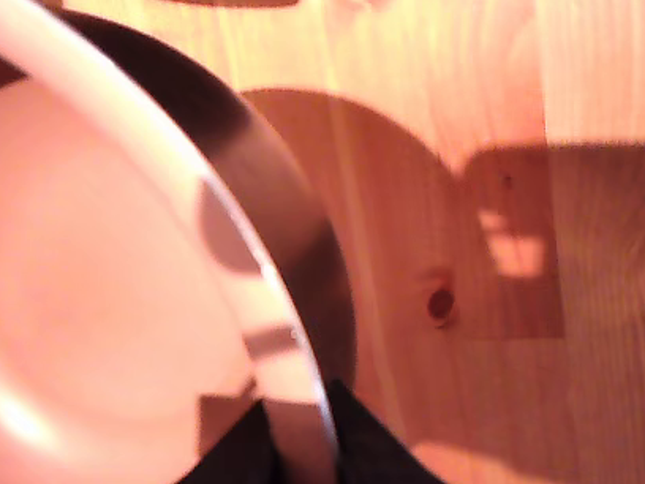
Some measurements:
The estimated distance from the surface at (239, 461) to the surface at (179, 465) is 82 mm.
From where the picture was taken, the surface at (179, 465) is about 175 mm away.
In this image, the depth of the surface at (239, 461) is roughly 100 mm.
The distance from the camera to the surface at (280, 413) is 105 mm.
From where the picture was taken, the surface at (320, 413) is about 103 mm away.
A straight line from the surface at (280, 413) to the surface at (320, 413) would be 6 mm long.
